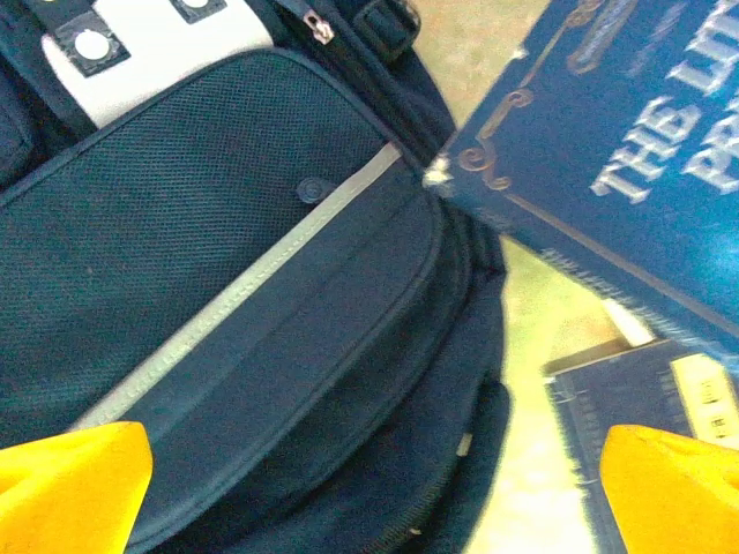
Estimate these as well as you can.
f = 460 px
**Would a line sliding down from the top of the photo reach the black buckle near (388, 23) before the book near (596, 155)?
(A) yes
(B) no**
(A) yes

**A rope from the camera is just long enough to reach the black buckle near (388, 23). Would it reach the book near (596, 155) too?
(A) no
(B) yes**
(B) yes

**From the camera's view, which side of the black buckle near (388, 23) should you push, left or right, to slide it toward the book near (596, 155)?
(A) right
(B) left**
(B) left

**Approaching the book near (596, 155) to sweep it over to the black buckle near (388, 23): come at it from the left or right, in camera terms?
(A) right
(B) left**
(A) right

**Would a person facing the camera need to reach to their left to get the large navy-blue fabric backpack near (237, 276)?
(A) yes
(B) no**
(B) no

